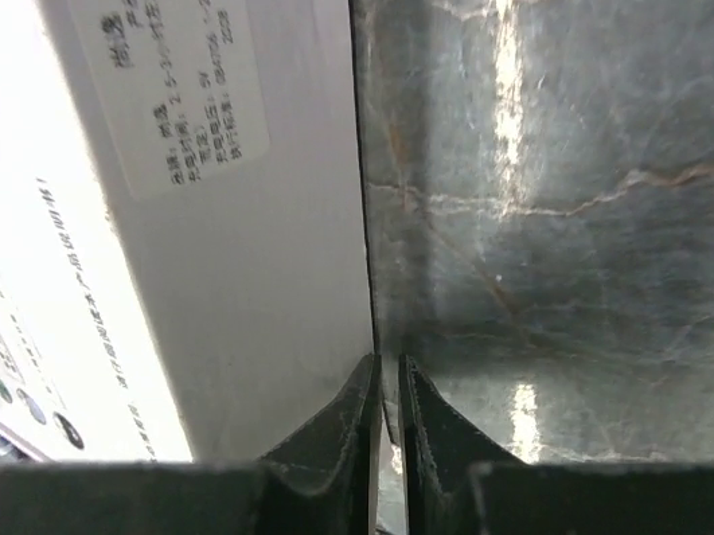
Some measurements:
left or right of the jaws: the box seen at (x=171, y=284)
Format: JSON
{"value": "left"}

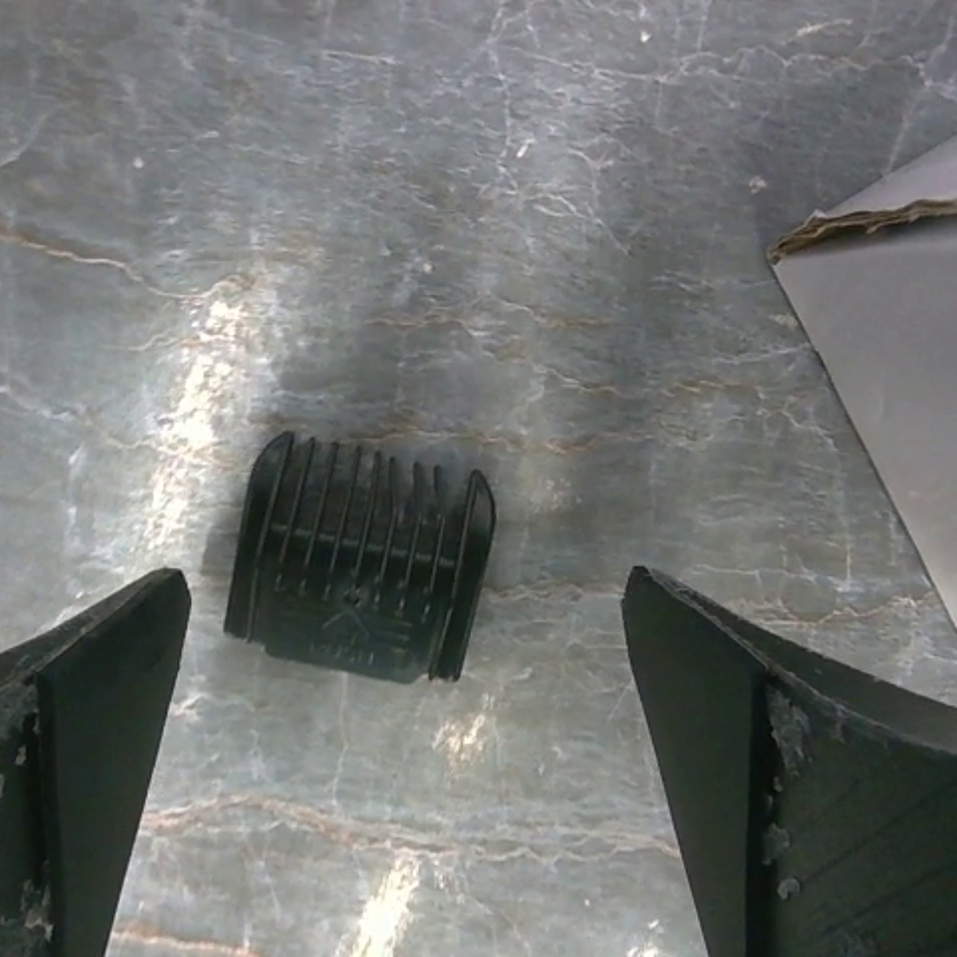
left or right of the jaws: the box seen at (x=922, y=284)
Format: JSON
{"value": "right"}

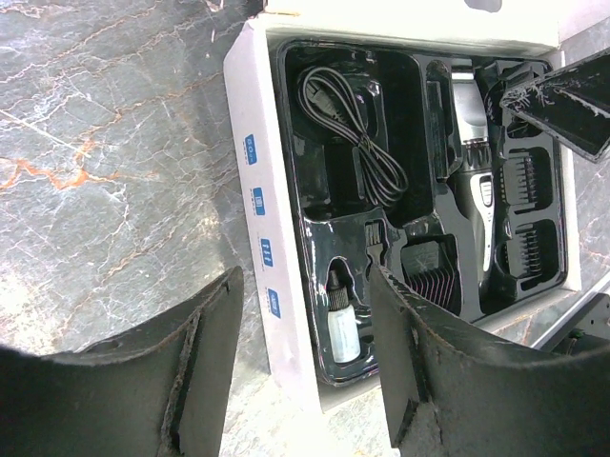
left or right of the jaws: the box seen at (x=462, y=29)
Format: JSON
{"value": "right"}

